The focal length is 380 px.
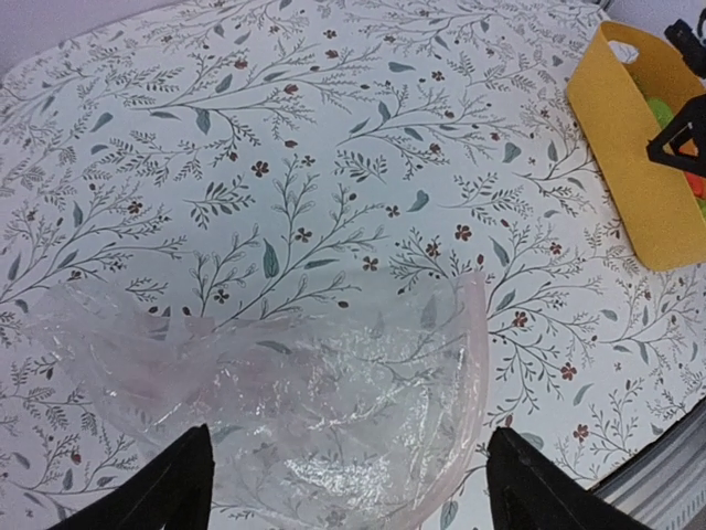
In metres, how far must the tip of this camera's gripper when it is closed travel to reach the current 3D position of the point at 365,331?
0.21

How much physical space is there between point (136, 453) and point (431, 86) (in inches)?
18.53

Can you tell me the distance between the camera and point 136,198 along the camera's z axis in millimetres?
319

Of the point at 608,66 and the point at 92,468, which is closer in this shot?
the point at 92,468

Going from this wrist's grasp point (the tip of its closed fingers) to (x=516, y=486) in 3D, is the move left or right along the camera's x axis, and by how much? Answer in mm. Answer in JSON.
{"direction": "right", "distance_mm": 40}

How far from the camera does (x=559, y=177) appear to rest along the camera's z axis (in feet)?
1.22

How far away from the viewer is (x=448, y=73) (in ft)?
1.32

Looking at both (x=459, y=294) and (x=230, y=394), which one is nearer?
(x=230, y=394)

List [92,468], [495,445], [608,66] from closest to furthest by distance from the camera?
1. [495,445]
2. [92,468]
3. [608,66]

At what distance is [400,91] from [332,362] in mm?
292

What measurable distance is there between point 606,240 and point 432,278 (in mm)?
219

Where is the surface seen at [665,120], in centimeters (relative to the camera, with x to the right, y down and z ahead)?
(39.7, -17.5, 33.4)

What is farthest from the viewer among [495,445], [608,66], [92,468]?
[608,66]

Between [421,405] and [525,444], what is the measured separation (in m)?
0.22

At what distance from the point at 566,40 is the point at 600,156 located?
0.26 m

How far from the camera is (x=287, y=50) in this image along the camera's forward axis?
392mm

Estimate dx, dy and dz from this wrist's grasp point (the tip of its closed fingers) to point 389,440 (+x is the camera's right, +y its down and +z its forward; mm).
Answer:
(32, 91, 182)

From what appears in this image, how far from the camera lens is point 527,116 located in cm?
39.4

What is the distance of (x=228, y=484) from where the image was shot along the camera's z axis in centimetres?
25.2

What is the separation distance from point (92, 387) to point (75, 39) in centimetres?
49.0

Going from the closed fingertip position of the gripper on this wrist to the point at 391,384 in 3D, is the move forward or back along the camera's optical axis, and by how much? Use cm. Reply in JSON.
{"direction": "forward", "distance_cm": 19.6}

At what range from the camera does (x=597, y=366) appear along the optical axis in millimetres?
307

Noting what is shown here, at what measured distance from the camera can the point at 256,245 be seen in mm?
316

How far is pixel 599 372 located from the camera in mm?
306

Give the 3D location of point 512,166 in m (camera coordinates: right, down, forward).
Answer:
(0.173, -0.100, 0.367)

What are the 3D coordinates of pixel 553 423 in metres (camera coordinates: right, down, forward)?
(0.186, 0.149, 0.288)
